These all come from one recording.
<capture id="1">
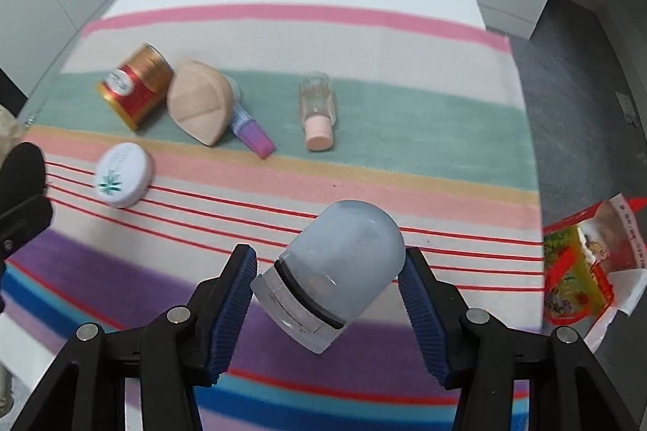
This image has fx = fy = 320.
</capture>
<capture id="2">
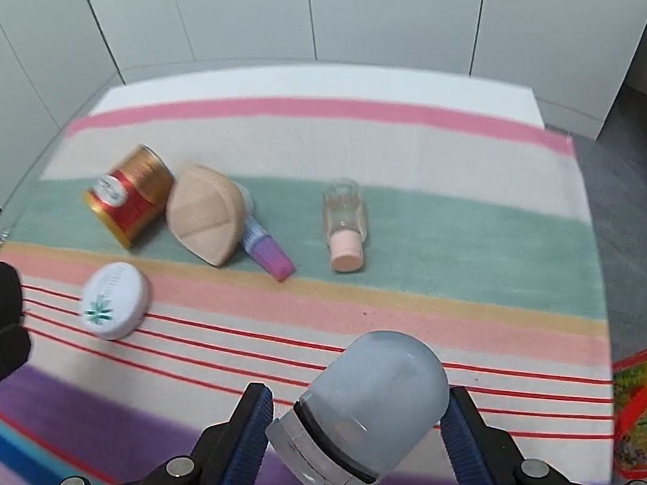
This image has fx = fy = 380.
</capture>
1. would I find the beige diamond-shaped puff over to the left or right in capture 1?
left
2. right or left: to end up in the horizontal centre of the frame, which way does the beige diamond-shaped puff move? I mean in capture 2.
right
